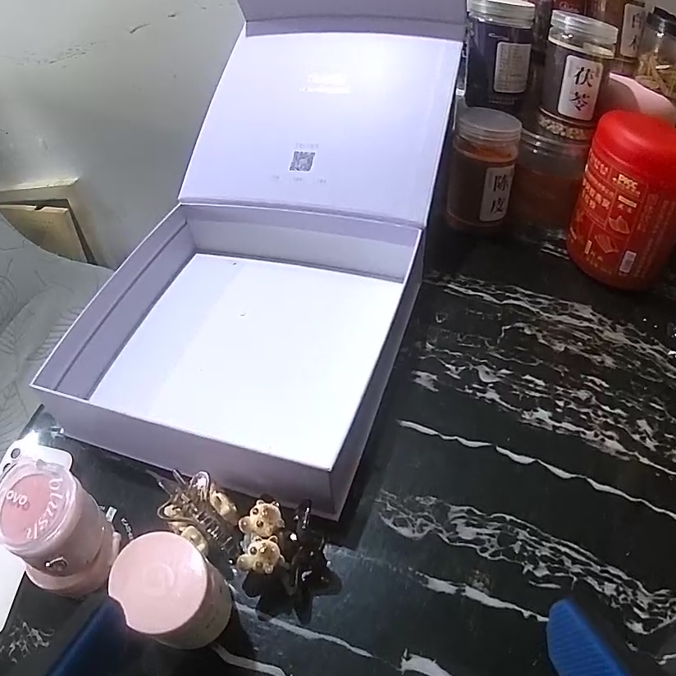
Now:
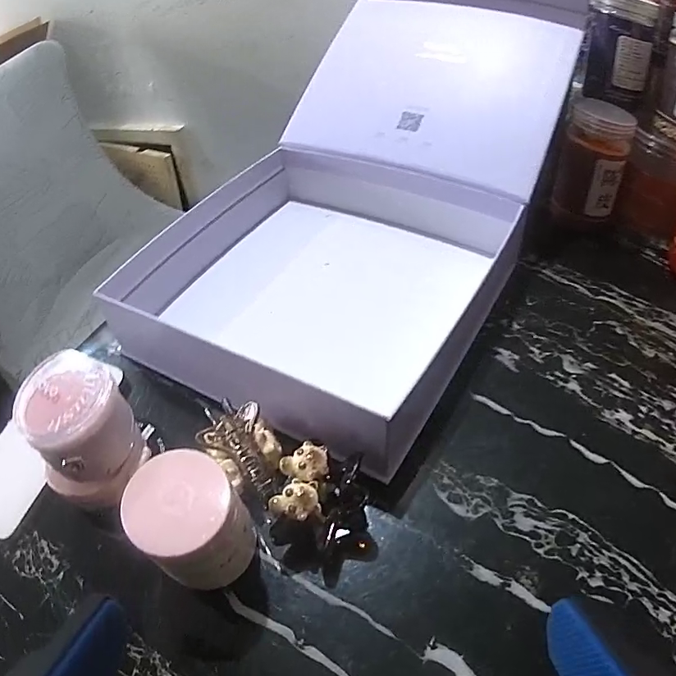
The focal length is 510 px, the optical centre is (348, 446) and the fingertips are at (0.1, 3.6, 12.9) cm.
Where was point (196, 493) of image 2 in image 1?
[175, 572]
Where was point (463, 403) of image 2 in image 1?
[390, 429]
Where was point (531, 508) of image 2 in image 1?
[471, 517]
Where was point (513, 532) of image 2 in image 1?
[459, 542]
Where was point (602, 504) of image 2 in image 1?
[536, 500]
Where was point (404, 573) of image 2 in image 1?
[368, 597]
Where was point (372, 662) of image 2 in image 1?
out of view
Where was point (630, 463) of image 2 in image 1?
[555, 457]
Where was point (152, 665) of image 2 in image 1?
out of view
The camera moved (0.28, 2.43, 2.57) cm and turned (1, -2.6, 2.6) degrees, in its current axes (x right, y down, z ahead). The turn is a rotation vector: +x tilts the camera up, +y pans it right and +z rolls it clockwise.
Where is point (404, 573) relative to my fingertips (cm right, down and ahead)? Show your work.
Same point in image 1: (368, 597)
Lens distortion: too large to triangulate
Depth ≈ 25.0 cm
Right of the camera ≈ 2.8 cm
Down from the camera ≈ 6.4 cm
From the fingertips = (right, down, depth) − fingertips = (2.8, 6.4, 25.0) − (0.1, 3.6, 12.9) = (2.7, 2.8, 12.1) cm
Between the fingers? no
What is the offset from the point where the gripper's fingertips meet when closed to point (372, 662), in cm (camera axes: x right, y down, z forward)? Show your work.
Same point in image 1: out of view, so can't triangulate
Depth ≈ 22.7 cm
Right of the camera ≈ 1.2 cm
Down from the camera ≈ 10.3 cm
From the fingertips = (right, down, depth) − fingertips = (1.2, 10.3, 22.7) − (0.1, 3.6, 12.9) = (1.1, 6.7, 9.8) cm
Between the fingers? no
